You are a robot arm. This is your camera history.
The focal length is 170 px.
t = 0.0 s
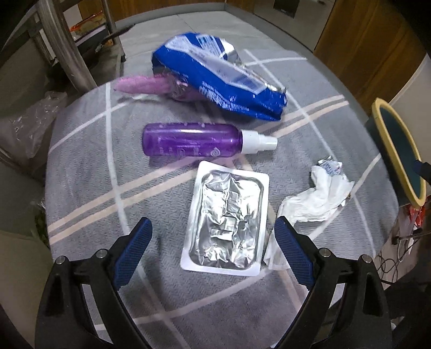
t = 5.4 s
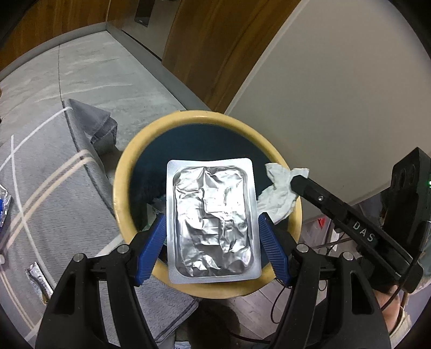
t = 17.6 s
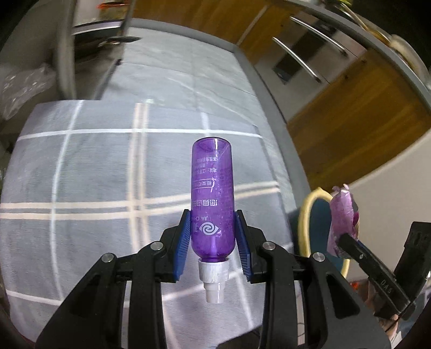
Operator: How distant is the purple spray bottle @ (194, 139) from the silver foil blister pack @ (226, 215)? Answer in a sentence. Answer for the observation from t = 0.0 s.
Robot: They're about 2.7 inches apart.
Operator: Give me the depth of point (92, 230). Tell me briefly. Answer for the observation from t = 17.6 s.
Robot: 6.0 inches.
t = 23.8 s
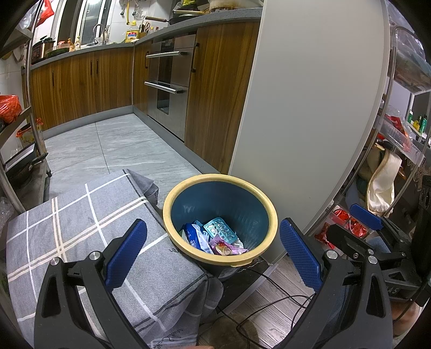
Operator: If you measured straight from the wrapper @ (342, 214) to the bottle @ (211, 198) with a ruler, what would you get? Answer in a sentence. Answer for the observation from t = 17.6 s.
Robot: They're about 5.9 inches apart.
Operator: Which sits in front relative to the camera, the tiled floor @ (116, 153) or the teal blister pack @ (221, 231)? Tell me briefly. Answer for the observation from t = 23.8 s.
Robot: The teal blister pack, it seems.
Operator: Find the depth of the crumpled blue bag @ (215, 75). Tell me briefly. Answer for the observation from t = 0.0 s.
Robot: Roughly 5.7 inches from the viewpoint.
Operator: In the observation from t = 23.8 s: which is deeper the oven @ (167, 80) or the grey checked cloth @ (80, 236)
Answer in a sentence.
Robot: The oven is the more distant one.
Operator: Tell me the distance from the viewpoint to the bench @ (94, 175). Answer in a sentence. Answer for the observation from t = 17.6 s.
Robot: It's 7.2 inches away.
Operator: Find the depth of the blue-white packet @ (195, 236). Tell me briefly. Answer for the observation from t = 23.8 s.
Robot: Somewhere near 16.4 inches.
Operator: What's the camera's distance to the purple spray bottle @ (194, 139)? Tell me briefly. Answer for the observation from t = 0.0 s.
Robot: Around 5.4 inches.
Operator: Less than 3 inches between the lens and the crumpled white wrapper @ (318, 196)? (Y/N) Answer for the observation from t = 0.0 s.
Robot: N
